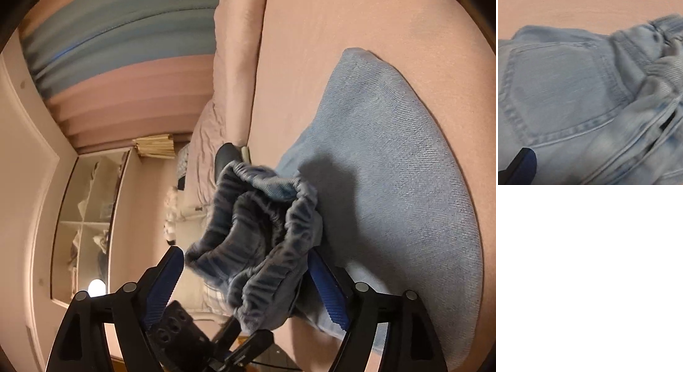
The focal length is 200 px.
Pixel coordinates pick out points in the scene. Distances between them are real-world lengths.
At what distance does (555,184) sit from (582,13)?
228 millimetres

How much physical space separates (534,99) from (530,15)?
14.0 cm

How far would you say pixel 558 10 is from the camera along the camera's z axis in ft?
0.874

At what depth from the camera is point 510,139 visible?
0.472 ft

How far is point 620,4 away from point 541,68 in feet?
0.671

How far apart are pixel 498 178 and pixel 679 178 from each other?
0.136m

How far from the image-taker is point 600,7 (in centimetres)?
29.1

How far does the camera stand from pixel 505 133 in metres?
0.146

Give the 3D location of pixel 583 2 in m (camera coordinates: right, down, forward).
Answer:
(-0.014, -0.141, 0.292)

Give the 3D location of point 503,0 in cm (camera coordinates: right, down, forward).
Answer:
(-13.6, -14.0, 26.5)

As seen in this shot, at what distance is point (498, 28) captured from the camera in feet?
0.733

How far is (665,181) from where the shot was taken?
140 mm

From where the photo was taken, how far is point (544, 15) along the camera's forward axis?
9.97 inches

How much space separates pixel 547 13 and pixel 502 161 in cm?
20.2

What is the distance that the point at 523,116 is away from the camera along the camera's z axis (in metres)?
0.155

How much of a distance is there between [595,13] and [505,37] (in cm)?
13.3

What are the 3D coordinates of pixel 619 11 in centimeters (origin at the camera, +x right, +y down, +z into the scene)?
(4.2, -12.6, 29.3)

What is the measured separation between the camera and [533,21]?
0.791ft
